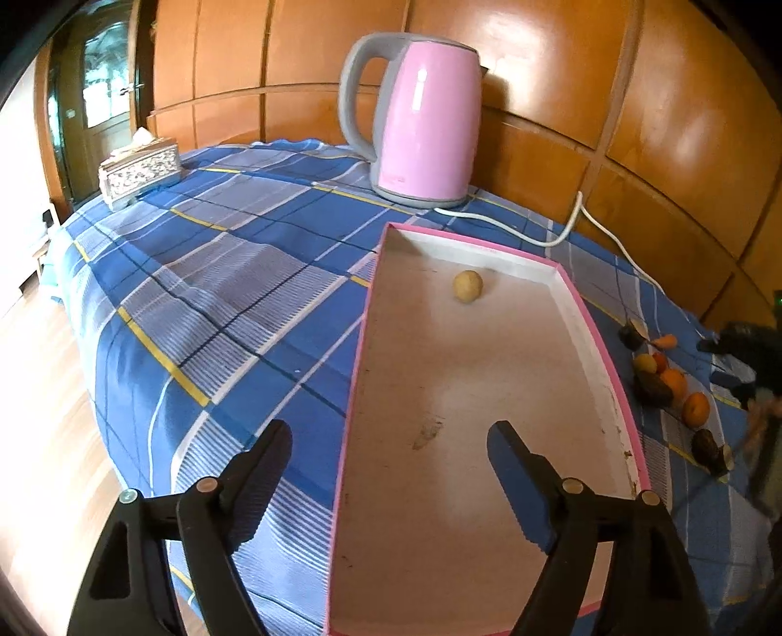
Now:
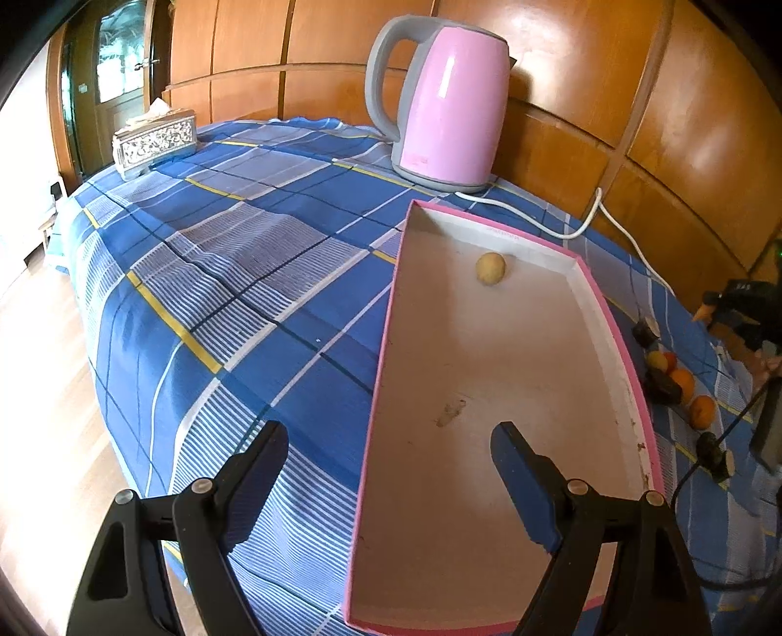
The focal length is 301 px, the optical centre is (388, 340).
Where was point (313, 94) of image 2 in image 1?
[294, 114]
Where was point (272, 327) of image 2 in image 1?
[255, 359]
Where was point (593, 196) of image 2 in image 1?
[574, 200]
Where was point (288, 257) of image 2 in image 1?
[269, 288]
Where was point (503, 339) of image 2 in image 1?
[480, 357]
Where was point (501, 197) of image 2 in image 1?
[481, 210]
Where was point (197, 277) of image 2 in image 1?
[183, 312]
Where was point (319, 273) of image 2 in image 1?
[299, 303]
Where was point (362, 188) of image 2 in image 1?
[340, 211]
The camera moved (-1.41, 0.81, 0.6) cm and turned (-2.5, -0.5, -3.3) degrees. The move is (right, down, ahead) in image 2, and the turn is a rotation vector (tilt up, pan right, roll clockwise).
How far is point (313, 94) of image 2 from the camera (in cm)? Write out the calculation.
Match in image 1: (294, 114)
Lens distortion: too large to triangulate
Depth by eye ≈ 53.2 cm
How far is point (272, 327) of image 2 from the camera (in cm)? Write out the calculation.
Match in image 1: (255, 359)
Lens distortion: too large to triangulate
Depth by eye ≈ 18.1 cm
